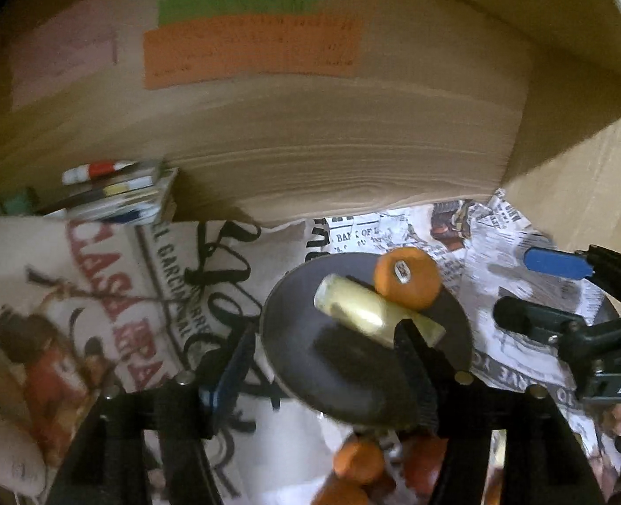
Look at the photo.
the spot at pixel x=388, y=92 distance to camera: 25.2 centimetres.
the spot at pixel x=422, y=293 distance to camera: 22.2 centimetres.
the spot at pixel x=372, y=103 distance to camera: 25.8 centimetres.
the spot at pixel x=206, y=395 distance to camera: 6.7 centimetres.
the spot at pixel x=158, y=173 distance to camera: 21.1 centimetres.
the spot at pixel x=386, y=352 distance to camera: 21.9 centimetres.
